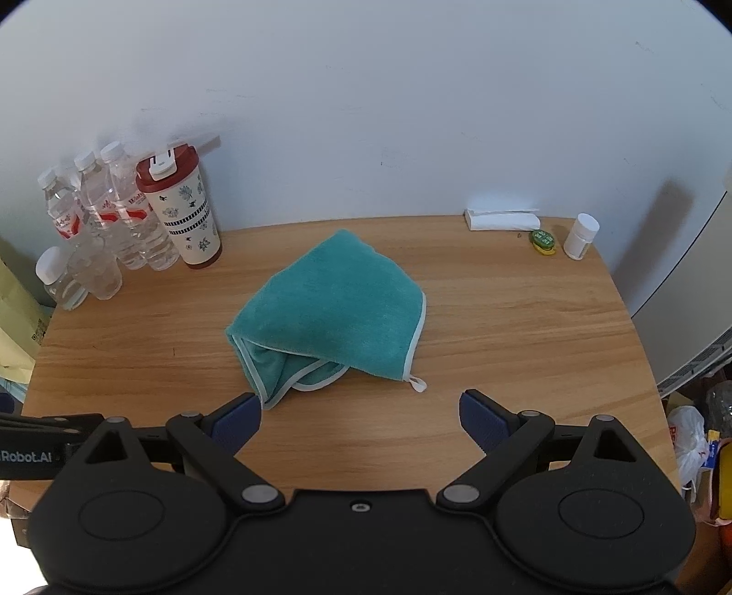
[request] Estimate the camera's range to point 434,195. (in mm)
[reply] 500 mm.
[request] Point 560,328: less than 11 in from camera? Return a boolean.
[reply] False
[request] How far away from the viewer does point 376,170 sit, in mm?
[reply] 463 mm.
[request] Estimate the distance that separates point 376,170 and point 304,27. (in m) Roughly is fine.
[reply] 0.23 m.
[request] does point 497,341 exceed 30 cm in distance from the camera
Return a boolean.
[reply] True
